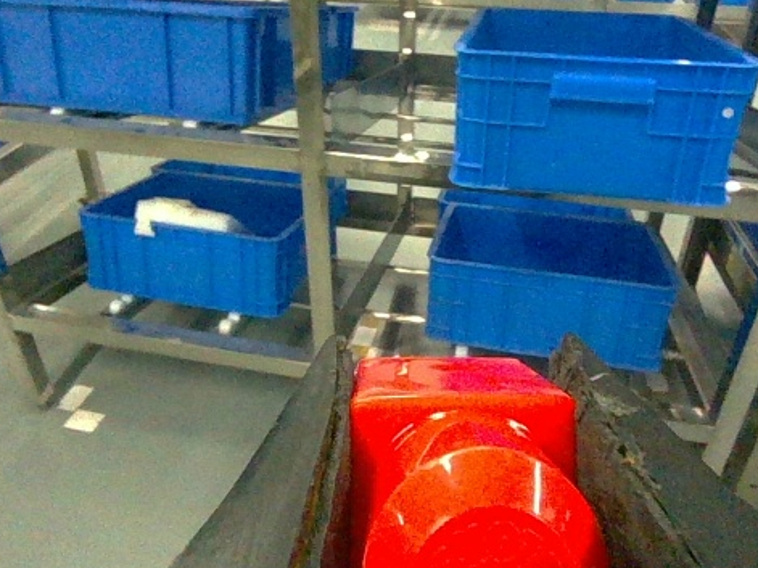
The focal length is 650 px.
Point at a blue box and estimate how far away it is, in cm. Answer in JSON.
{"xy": [578, 102], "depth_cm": 70.6}
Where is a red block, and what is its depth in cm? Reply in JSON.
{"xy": [464, 493], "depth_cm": 6.7}
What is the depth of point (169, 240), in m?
1.212
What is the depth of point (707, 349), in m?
1.198
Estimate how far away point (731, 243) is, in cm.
147.2
